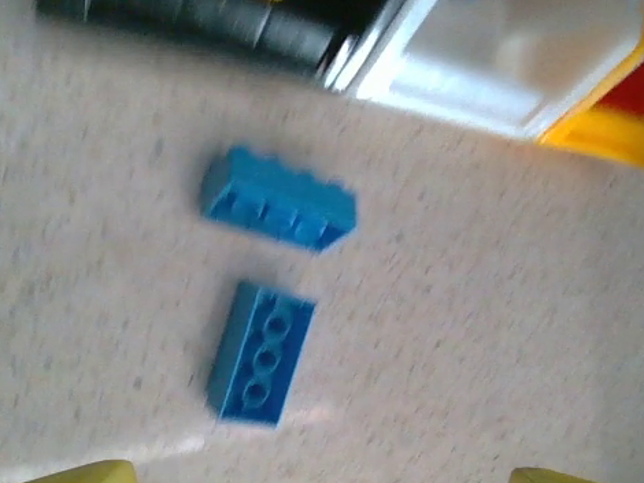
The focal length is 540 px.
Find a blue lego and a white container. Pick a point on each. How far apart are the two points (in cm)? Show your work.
Blue lego: pixel (251, 192), depth ~ 21.4 cm
White container: pixel (500, 62), depth ~ 29.7 cm
Offset in the image plane ~ 15.8 cm
Depth offset = 29.7 - 21.4 = 8.3 cm
Distance = sqrt(offset in the image plane**2 + depth offset**2) = sqrt(15.8**2 + 8.3**2) = 17.8 cm
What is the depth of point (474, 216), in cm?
31.9
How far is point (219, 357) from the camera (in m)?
0.252
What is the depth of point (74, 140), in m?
0.210
